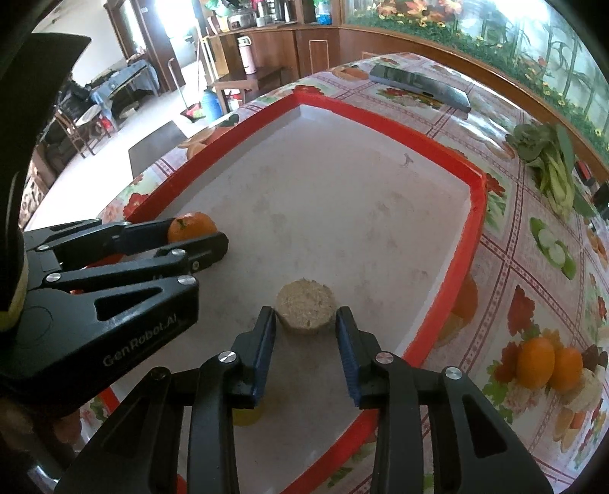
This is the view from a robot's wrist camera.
Input: Tell me the distance between the spot at (433, 353) and the spot at (407, 234). Give it in millimeters.
Output: 80 mm
Input: Tell me the distance between the spot at (313, 271) and the spot at (193, 182). Give it in millimeters.
Output: 125 mm
Input: Tell me the distance between the spot at (474, 201) and the spot at (198, 120). Give it in millimeters.
Output: 2180 mm
Input: Compare the depth of the spot at (198, 120) and the spot at (474, 201); which is closer to the camera?
Output: The spot at (474, 201)
Input: Find the depth of the spot at (258, 352). Give it in millimeters.
Output: 81 mm
